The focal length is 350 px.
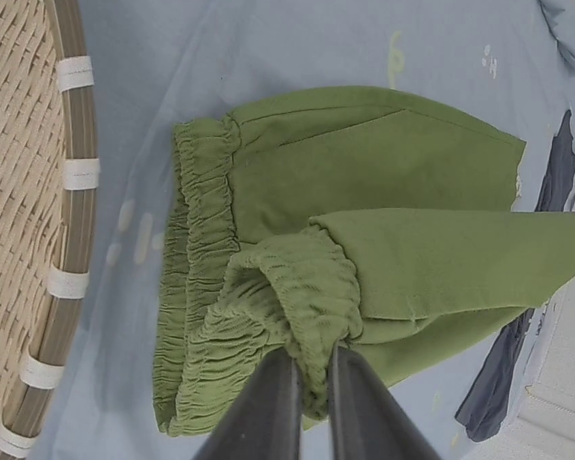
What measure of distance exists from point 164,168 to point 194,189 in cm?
1.9

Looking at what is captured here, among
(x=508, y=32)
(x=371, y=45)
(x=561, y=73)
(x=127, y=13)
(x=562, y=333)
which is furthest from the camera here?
(x=562, y=333)

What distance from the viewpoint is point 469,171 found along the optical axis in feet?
1.161

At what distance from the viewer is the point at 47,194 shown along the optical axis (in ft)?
0.382

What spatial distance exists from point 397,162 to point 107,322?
230 millimetres

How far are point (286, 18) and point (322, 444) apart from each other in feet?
1.181

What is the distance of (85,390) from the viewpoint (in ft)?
0.574

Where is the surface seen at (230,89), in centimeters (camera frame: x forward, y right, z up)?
(18.4, -3.3, 7.7)

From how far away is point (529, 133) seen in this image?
497 mm

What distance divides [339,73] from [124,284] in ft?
0.619

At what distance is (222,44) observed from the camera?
0.567 ft

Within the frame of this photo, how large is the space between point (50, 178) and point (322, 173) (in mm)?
159

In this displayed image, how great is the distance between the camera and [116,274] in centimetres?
17.1

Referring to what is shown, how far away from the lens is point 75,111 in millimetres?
82

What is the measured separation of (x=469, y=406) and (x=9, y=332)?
2.301ft

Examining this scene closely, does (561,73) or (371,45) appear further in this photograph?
(561,73)

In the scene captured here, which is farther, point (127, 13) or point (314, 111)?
point (314, 111)

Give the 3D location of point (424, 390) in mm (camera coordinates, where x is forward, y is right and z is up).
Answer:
(435, 175, -217)

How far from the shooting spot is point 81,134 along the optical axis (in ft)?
0.279

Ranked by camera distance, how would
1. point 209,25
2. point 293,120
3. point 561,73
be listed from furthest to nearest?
point 561,73 → point 293,120 → point 209,25

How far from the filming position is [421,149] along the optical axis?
11.35 inches

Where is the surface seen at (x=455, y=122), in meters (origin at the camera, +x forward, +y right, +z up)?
(0.320, 0.170, 0.105)
